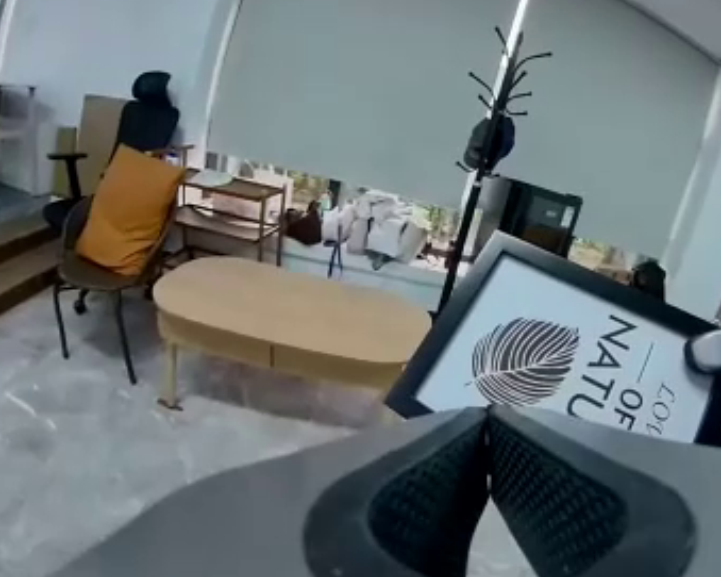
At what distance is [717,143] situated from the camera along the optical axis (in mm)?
1188

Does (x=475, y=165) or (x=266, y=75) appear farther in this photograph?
(x=266, y=75)

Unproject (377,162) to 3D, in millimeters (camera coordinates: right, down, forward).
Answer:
(76, -764, 1914)

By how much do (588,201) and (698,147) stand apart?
3.655 feet

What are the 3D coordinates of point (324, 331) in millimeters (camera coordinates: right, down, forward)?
(-117, 136, 1086)

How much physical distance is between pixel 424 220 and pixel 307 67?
120.7 centimetres

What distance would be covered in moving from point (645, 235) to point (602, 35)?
1520 millimetres

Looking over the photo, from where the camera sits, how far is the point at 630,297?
0.538ft

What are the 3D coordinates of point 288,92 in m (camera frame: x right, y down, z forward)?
(-0.509, -1.160, 1.839)

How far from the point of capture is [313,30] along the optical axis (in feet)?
5.445

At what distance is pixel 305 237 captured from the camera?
1953 millimetres

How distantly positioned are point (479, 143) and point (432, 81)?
2.073 ft

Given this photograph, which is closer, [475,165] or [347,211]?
[475,165]

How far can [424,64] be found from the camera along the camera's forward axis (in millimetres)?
1620

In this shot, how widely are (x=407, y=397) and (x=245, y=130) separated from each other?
2194 mm

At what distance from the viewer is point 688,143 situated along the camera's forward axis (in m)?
1.367

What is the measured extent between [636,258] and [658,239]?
0.244m

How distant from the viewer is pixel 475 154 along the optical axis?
4.580 feet

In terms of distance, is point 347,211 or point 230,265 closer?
point 230,265

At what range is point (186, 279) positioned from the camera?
121.3 centimetres

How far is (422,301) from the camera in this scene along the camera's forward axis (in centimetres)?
202.9
